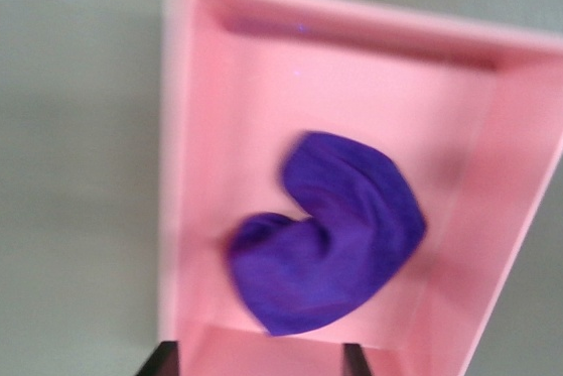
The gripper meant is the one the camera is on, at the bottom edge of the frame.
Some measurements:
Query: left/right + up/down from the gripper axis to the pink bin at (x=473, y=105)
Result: Right by 16.8 centimetres; up by 13.5 centimetres.
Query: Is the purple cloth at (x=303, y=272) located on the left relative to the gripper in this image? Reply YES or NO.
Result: NO.
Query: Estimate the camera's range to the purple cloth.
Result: ~33.0 centimetres.
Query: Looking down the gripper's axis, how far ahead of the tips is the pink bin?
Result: ~17.7 centimetres.
